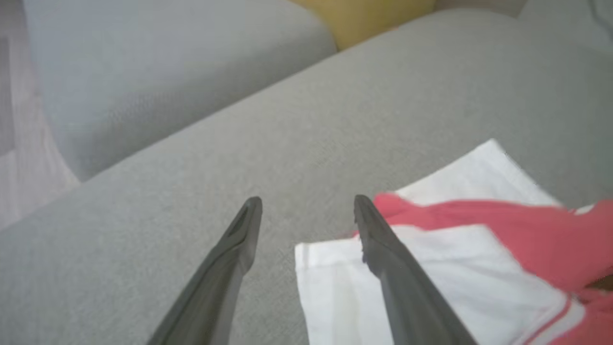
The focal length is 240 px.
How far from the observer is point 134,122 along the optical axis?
347 millimetres

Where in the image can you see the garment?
(476, 281)

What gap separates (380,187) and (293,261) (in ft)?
0.30

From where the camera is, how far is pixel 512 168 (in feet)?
0.67

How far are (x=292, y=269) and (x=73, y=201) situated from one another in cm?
20.4

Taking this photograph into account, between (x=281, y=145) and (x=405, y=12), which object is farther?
(x=405, y=12)

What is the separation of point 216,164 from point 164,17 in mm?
419

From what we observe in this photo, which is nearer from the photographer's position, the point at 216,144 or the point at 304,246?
the point at 304,246

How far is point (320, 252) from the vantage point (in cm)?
16.5

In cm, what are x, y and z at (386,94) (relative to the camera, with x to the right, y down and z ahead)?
(9.3, -8.2, 26.9)

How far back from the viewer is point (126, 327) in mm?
141

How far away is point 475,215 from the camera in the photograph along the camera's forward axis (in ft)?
0.58

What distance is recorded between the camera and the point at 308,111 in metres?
0.26

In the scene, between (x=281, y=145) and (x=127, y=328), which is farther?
(x=281, y=145)

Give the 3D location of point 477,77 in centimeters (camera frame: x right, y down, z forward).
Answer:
(21.6, -11.0, 28.7)

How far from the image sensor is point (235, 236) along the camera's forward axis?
7.9 cm

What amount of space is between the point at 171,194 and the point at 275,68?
31.9 centimetres

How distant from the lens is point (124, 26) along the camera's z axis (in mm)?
437
